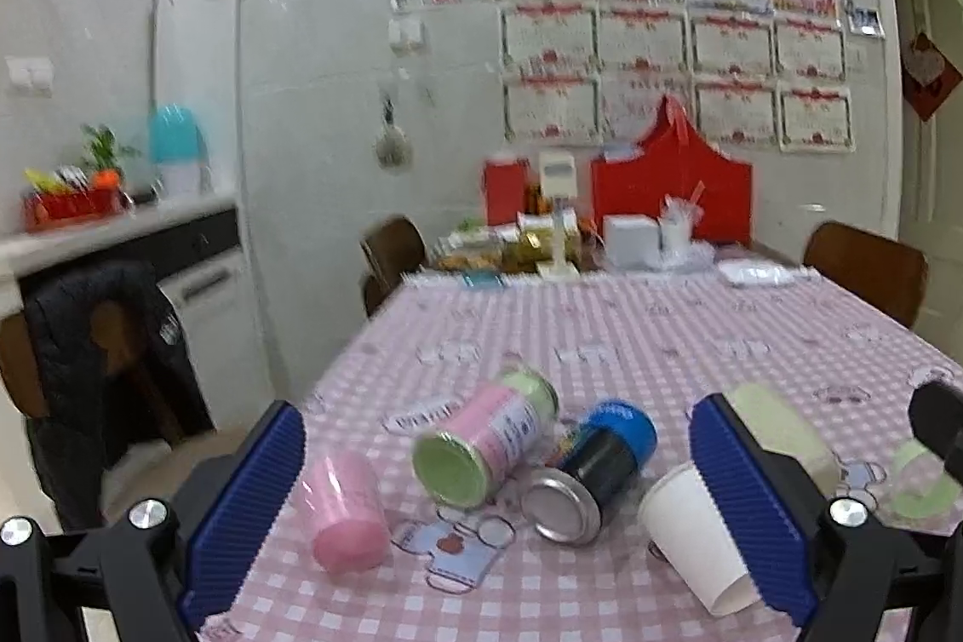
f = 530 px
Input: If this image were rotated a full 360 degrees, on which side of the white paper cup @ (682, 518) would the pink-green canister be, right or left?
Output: left
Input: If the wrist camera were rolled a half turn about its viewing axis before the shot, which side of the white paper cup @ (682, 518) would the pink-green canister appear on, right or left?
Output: right
